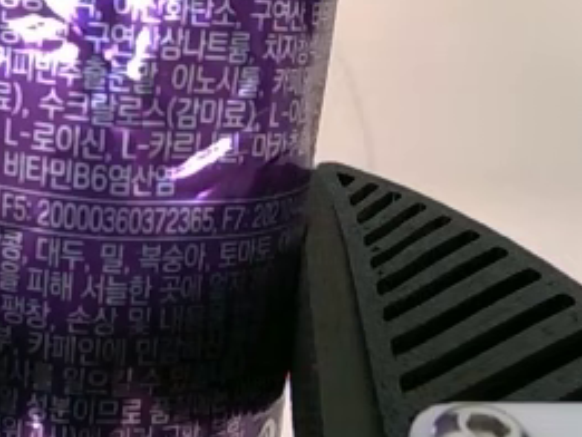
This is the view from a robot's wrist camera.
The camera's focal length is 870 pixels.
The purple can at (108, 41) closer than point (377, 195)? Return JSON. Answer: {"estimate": true}
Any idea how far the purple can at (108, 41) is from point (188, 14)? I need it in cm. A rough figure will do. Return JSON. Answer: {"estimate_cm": 1}
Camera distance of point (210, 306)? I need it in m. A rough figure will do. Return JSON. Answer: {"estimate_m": 0.10}
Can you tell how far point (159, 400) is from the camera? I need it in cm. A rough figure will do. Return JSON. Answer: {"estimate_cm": 10}
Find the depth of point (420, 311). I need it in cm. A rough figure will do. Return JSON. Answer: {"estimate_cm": 10}
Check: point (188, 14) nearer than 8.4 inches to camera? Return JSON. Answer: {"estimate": true}
